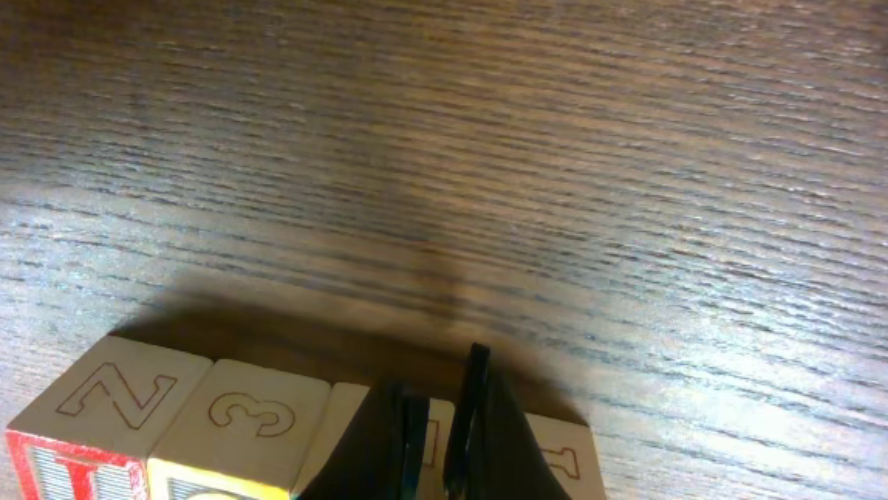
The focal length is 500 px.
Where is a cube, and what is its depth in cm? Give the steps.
Pixel: (231, 451)
Endpoints: (173, 425), (304, 454)
Size in pixels = sqrt((304 - 173)^2 + (454 - 425)^2) = 134 px
True size: about 2.9 cm
Depth = focal length * true size / size in pixels = 500 * 2.9 / 134 = 10.8 cm
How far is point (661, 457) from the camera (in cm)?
11.8
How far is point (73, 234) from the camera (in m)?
0.12
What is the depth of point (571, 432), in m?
0.11
